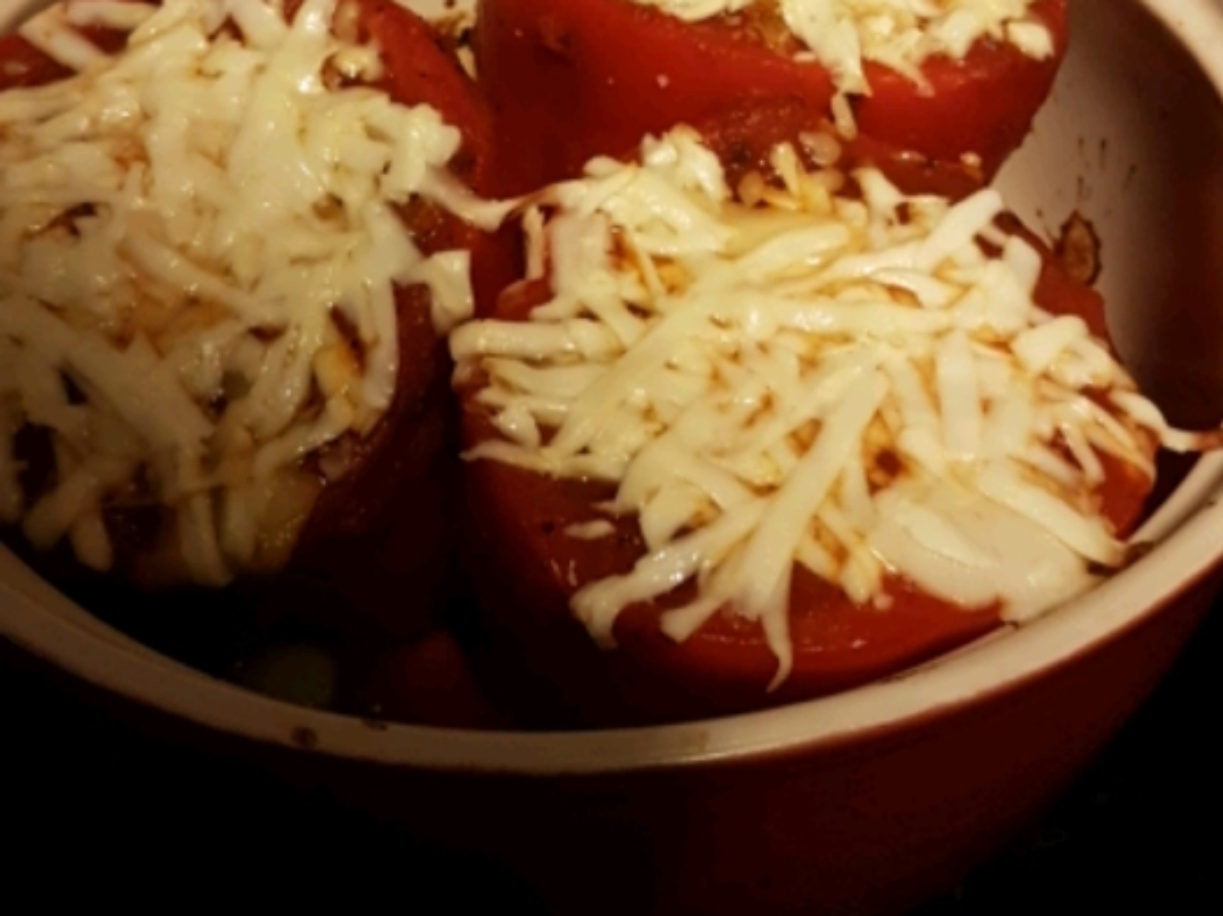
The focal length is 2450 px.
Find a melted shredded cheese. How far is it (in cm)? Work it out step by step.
Pixel: (807, 394)
Edge pixels: (459, 331), (1149, 477)
Apparent span = √((1149 − 459)² + (477 − 331)²) = 705 px
True span ≈ 8.0 cm
Depth = focal length × true span / apparent span = 2450 × 8.0 / 705 = 27.8 cm
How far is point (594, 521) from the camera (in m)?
0.269
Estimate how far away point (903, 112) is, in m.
0.317
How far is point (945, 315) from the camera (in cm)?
28.4
